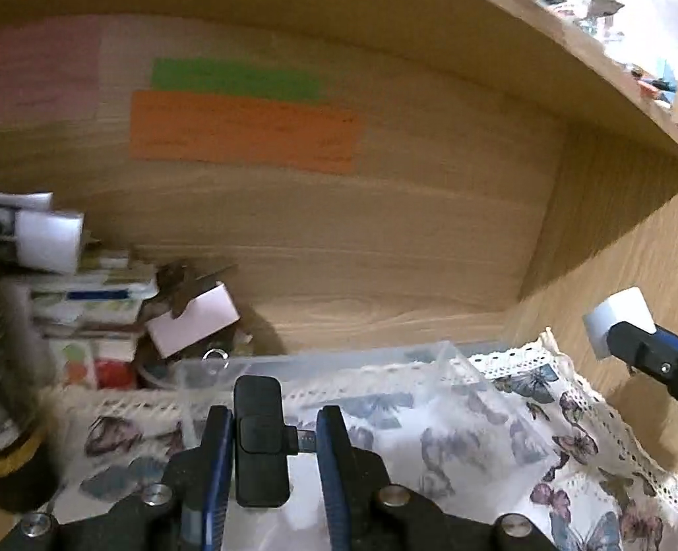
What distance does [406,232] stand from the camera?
447 millimetres

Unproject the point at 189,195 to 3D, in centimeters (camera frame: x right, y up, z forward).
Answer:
(-12.9, 7.3, 33.7)

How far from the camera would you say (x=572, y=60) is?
7.09 inches

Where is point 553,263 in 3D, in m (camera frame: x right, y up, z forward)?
(0.302, 0.024, 0.515)

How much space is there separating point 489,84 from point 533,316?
0.325 metres

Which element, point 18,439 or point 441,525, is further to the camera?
point 18,439

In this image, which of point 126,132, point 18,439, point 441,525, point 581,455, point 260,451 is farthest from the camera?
point 581,455

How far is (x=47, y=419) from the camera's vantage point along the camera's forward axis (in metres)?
0.225

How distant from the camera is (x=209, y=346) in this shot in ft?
1.094

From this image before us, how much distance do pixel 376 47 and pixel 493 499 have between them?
1.351 ft

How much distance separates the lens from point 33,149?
25.6 cm

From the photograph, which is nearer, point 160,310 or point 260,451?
point 260,451

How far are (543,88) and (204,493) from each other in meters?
0.380

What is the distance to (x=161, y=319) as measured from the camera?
0.974 feet

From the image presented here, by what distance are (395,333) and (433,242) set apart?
125mm

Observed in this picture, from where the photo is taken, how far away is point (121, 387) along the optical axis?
0.868 ft

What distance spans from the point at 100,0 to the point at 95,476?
0.340 m

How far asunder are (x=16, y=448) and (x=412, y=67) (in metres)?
0.452

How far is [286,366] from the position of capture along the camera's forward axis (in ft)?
1.028

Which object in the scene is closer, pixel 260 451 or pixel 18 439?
pixel 260 451

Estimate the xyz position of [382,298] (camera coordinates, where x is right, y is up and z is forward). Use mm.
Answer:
(51, -27, 475)

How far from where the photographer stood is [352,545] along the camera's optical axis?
61mm

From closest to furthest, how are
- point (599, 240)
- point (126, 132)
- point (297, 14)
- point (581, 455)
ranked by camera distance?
point (297, 14)
point (126, 132)
point (581, 455)
point (599, 240)
